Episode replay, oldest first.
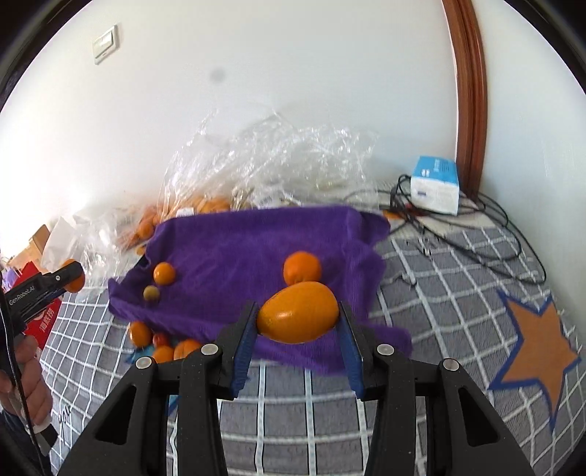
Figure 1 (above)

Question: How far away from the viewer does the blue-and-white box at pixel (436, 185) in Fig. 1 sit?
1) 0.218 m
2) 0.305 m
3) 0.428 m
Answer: 2) 0.305 m

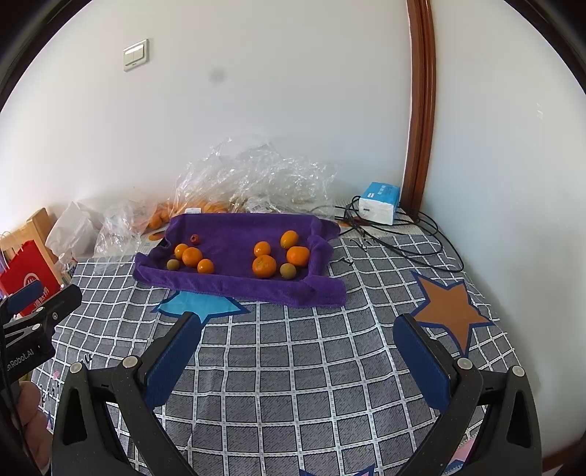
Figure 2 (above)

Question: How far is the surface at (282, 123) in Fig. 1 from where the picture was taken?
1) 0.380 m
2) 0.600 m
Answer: 1) 0.380 m

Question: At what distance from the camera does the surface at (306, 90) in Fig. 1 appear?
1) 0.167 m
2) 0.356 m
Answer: 2) 0.356 m

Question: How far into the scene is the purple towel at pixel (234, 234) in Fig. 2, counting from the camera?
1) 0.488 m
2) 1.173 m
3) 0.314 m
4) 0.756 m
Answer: 1) 0.488 m

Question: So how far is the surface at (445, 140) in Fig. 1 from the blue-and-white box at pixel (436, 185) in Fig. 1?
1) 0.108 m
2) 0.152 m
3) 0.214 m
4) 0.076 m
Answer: 3) 0.214 m

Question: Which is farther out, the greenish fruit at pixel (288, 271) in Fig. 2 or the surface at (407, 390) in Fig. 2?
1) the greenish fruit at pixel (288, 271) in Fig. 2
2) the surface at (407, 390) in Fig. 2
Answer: 1) the greenish fruit at pixel (288, 271) in Fig. 2

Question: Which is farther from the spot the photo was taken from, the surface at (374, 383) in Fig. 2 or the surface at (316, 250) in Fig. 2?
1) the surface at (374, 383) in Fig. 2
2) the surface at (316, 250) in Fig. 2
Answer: 2) the surface at (316, 250) in Fig. 2

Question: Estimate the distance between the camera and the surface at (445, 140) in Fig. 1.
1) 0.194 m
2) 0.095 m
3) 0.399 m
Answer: 3) 0.399 m

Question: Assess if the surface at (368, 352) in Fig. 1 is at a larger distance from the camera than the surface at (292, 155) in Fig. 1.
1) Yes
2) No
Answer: 2) No

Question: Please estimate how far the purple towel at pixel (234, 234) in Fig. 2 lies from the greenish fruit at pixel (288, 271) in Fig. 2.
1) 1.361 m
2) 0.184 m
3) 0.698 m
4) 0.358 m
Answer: 2) 0.184 m

